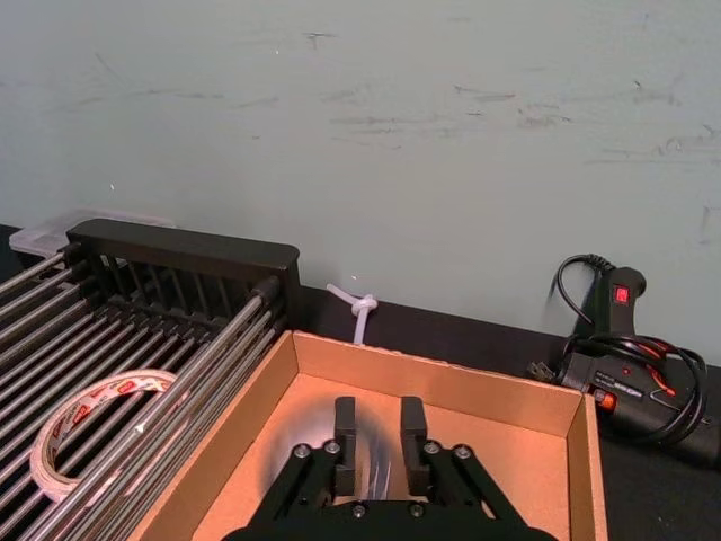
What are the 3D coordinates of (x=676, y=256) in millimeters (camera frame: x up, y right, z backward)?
(14, 216, -303)

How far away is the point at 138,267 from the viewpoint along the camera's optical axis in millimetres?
372

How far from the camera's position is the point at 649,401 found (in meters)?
0.256

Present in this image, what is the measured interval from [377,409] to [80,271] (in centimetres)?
27.8

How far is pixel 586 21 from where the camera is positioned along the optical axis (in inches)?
10.03

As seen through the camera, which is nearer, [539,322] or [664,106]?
[664,106]

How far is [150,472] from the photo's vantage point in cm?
21.6

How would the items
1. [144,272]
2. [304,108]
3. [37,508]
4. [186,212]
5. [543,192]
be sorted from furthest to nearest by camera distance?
[186,212] > [144,272] > [304,108] > [543,192] > [37,508]

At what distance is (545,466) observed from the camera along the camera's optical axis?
0.850ft

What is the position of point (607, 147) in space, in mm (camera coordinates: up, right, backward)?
(84, 158, -284)

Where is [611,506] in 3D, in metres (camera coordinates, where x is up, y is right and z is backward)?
(-0.125, 0.134, -0.238)

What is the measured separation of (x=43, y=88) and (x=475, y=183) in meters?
0.449

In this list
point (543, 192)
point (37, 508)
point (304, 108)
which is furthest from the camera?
point (304, 108)

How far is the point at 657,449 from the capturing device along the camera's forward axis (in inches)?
10.28

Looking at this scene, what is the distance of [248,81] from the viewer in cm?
35.8

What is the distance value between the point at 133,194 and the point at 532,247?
41.3 cm

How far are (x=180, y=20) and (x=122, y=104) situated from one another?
0.385 feet

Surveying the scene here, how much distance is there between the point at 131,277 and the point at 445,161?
0.294 m

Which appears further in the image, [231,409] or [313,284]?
[313,284]

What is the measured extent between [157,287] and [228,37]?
0.684ft

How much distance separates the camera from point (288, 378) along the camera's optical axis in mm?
321

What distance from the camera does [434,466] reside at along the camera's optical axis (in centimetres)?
15.2

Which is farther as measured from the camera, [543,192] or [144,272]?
[144,272]
